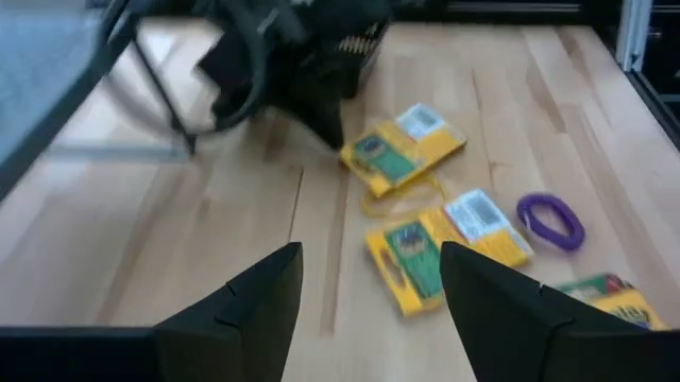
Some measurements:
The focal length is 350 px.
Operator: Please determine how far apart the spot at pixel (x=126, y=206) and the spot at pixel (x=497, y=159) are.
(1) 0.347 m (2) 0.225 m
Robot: (1) 0.347 m
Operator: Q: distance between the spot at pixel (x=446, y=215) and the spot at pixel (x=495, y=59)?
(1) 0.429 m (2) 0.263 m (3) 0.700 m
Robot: (2) 0.263 m
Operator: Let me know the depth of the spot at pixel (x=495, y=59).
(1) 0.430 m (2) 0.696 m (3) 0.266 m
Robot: (1) 0.430 m
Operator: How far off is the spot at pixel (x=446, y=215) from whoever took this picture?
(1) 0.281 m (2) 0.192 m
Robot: (1) 0.281 m
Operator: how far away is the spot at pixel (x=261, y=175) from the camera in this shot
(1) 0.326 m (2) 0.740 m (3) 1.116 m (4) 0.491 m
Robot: (1) 0.326 m
